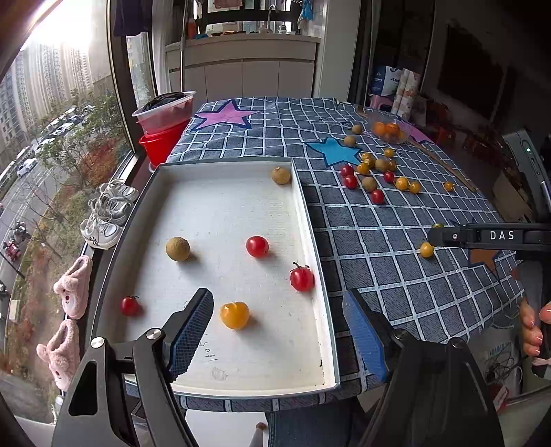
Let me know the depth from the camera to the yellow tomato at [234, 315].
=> 15.7 cm
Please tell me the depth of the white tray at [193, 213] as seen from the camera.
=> 25.9 cm
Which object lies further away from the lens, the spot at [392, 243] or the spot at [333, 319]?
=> The spot at [392, 243]
